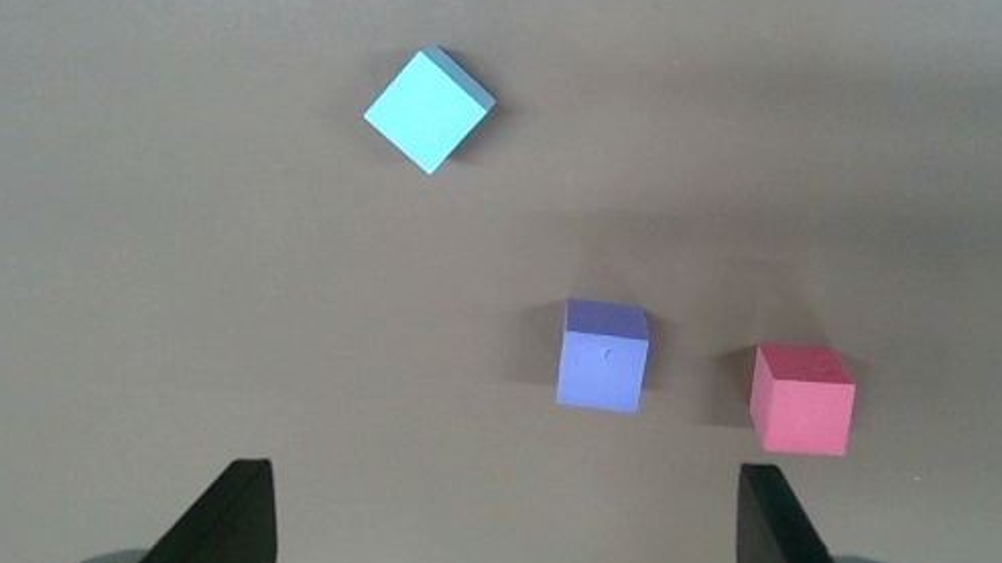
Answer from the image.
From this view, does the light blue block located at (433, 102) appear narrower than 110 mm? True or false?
True.

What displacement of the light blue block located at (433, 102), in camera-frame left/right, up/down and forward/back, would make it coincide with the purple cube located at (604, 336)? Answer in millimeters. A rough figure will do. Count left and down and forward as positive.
[-116, 163, 44]

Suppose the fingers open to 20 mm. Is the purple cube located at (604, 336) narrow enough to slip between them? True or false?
False.

